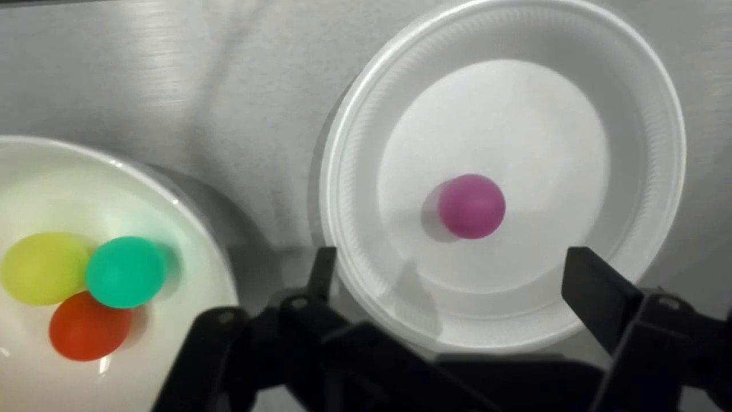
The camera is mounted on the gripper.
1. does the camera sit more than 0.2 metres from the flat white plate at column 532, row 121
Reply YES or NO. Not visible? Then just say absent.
YES
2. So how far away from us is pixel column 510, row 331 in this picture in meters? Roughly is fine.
0.29
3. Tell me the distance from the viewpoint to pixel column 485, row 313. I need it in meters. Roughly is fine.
0.29
